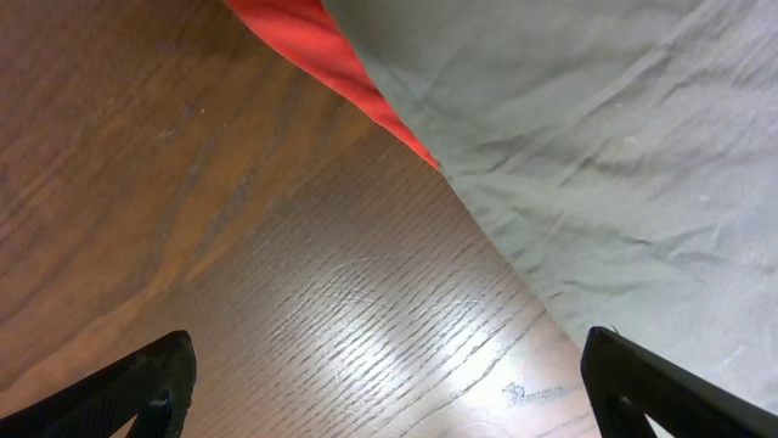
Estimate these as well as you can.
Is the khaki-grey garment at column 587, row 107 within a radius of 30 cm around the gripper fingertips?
Yes
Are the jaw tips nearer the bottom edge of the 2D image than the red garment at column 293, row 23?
Yes
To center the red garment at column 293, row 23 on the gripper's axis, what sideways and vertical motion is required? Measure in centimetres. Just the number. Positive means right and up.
(-4.3, 7.7)
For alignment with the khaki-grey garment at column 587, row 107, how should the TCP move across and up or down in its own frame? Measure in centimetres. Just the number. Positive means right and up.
(9.9, 4.0)
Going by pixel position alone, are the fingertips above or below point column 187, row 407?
Above
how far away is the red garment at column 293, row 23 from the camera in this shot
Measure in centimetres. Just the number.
18.2
